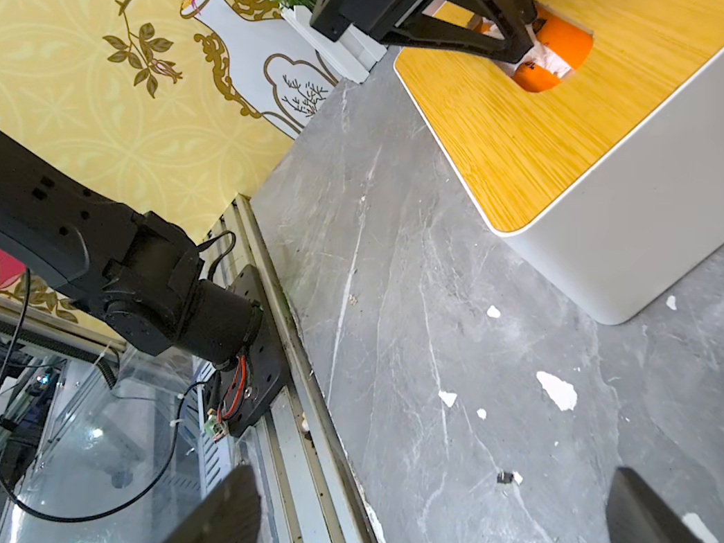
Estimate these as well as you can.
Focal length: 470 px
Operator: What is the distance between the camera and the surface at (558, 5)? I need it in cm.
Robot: 21.1 cm
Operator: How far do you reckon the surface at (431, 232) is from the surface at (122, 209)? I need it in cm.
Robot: 25.7 cm
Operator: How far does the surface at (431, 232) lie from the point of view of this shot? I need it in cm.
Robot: 35.0 cm
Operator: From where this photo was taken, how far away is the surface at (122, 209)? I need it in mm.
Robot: 412 mm
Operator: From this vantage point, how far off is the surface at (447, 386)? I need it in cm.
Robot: 27.7 cm
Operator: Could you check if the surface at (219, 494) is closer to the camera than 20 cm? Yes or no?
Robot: yes
